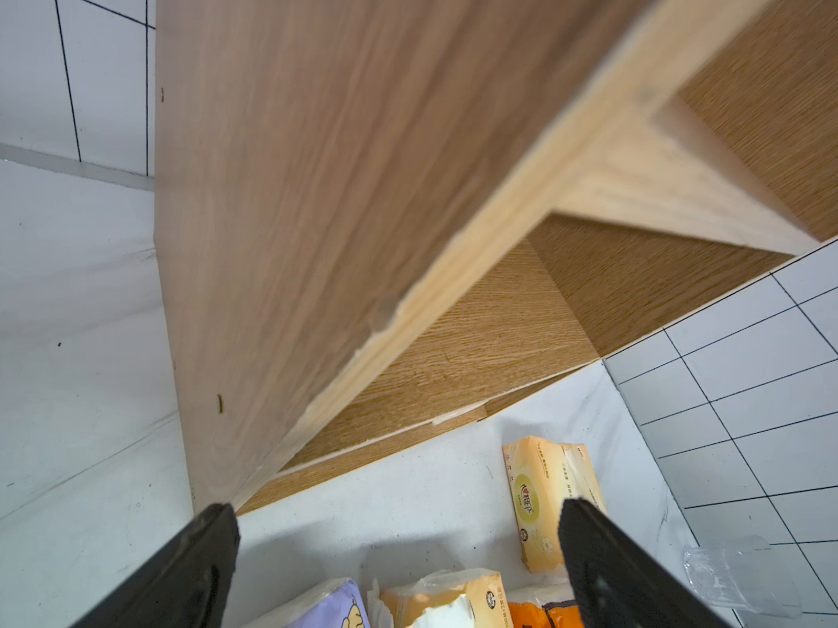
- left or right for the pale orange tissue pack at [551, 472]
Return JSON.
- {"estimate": "right"}
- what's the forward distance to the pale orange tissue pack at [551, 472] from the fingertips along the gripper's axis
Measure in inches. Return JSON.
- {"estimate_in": 8.2}
